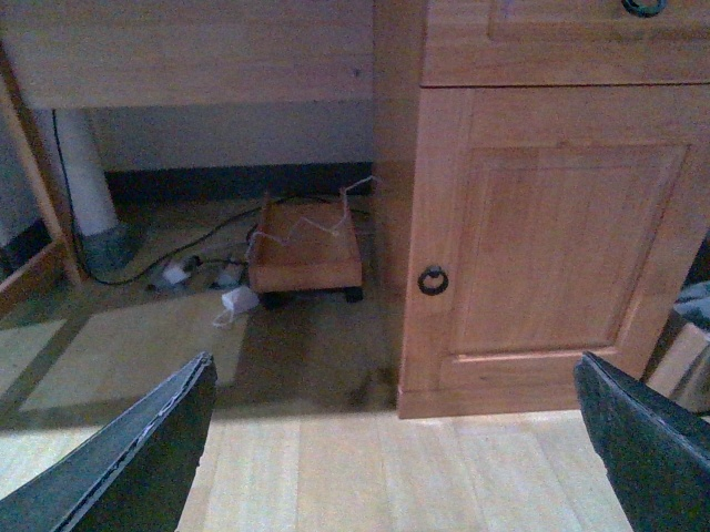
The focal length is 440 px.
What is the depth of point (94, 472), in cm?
6.5
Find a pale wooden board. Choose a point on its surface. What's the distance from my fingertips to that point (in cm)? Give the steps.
Where the fingertips would meet: at (390, 370), depth ≈ 10.0 cm
Pale wooden board: at (429, 488), depth ≈ 64.9 cm
Ahead = object depth - fingertip depth = 64.9 - 10.0 = 54.9 cm
Right of the fingertips ≈ 10.2 cm
Down from the fingertips ≈ 29.8 cm
Distance = √(ahead² + right² + down²) = √(54.9² + 10.2² + 29.8²) = 63.3 cm
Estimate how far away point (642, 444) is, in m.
0.080
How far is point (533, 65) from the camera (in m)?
0.469
